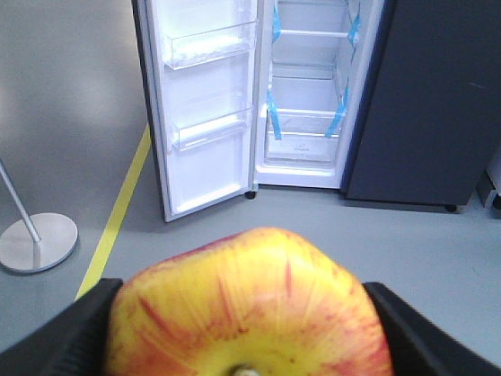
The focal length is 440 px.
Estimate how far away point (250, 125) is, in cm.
152.3
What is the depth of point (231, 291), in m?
0.091
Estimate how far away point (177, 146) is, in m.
1.397
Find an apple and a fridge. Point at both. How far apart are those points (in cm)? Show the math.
Apple: pixel (246, 333), depth ~ 9.0 cm
Fridge: pixel (254, 83), depth ~ 142.3 cm
Difference across the image ~ 40.9 cm
Depth difference = 142.3 - 9.0 = 133.3 cm
Straight-line distance = sqrt(difference across the image**2 + depth difference**2) = sqrt(40.9**2 + 133.3**2) = 139.4 cm
